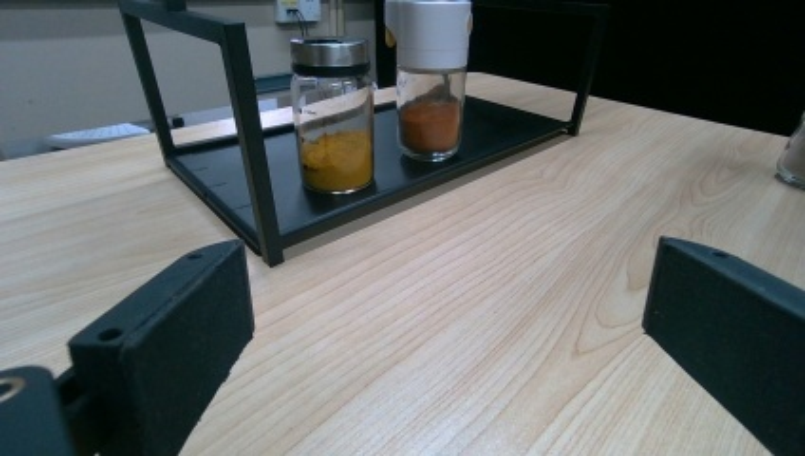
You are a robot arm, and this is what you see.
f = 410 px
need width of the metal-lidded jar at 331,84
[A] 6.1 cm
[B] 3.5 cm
[A]
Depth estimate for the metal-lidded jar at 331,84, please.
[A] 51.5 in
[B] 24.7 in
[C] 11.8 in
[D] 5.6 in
[C]
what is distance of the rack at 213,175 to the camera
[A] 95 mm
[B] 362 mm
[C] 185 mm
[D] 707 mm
[B]
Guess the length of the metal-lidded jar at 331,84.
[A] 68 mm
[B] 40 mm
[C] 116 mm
[C]
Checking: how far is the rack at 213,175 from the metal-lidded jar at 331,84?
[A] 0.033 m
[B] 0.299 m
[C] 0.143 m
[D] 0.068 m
[C]
